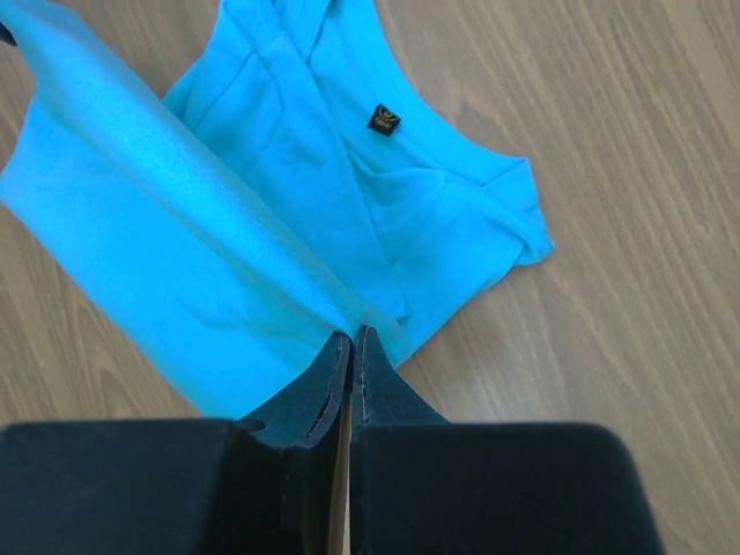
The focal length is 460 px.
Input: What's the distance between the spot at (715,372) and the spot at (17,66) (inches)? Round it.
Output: 19 inches
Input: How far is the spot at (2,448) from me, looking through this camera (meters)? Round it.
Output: 0.03 meters
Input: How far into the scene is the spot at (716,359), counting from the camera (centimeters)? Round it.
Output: 26 centimeters
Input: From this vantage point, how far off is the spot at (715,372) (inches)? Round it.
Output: 10 inches
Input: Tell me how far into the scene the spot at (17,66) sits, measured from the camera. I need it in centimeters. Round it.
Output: 31 centimeters
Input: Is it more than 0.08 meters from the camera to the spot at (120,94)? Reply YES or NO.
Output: YES
